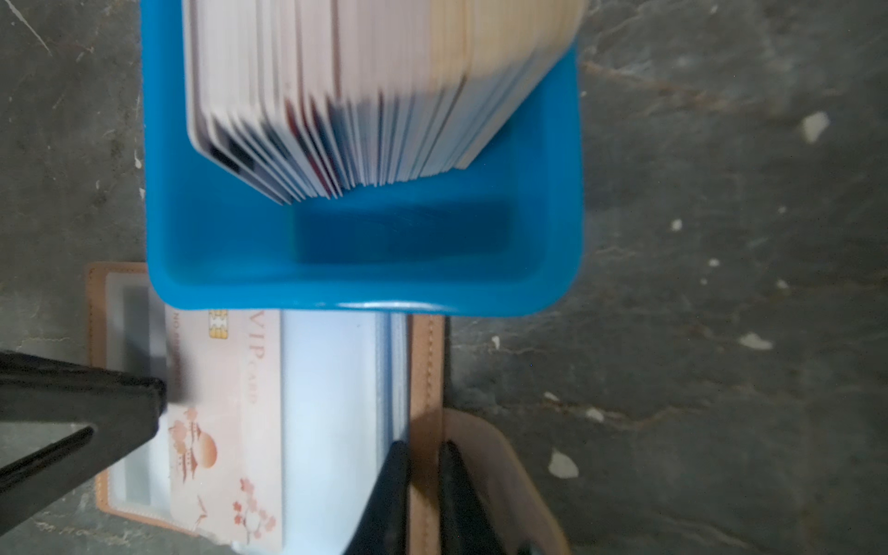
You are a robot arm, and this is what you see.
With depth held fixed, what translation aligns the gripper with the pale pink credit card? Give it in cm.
Lining up the fingers on the pale pink credit card means moving them 7.6 cm left and 1.5 cm up.
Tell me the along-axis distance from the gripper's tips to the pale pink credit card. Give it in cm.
The pale pink credit card lies ahead of the gripper tips, along the gripper axis, by 2.8 cm.
